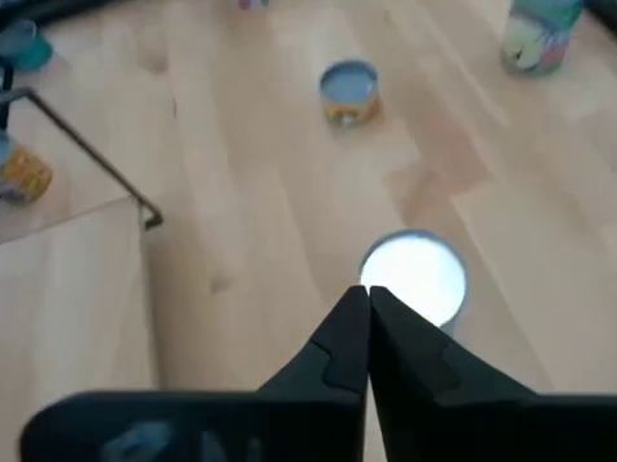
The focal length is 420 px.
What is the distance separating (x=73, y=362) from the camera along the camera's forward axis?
0.336 meters

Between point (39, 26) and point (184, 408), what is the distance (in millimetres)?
830

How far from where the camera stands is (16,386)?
0.338m

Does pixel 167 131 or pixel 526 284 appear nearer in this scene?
pixel 526 284

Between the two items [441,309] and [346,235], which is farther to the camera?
[346,235]

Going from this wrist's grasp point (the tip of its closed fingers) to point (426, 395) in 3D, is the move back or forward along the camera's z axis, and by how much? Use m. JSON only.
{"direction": "back", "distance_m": 0.048}

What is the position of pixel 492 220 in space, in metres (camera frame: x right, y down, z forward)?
(0.164, -0.010, 0.359)

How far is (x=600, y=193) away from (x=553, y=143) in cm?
6.4

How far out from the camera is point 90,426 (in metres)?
0.035

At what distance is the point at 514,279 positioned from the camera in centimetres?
33.1

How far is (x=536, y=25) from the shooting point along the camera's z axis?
14.59 inches

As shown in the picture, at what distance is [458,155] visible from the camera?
39.7 centimetres

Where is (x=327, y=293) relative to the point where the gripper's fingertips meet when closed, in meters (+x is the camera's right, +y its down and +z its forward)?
(0.000, 0.037, 0.255)

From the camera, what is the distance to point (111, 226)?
15.45 inches

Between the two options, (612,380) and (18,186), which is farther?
(18,186)

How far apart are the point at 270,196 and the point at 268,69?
0.611 ft

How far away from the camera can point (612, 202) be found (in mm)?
341

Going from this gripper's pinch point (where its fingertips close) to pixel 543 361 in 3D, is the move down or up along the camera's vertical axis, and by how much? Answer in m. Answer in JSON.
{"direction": "down", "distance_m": 0.080}

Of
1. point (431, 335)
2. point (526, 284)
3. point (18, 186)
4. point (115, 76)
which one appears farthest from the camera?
point (115, 76)

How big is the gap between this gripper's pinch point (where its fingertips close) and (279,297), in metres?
0.270

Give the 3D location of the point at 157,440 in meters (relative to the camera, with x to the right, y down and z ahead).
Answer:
(-0.013, 0.017, 0.035)

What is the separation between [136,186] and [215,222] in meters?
0.115

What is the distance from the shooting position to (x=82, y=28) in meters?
0.644

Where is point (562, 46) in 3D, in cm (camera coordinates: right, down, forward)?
(25.1, -18.3, 39.2)

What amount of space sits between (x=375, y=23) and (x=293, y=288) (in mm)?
352

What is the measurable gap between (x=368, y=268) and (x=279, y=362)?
0.134 metres

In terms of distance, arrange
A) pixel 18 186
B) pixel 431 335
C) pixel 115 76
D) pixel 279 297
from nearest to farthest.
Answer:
pixel 431 335 < pixel 279 297 < pixel 18 186 < pixel 115 76
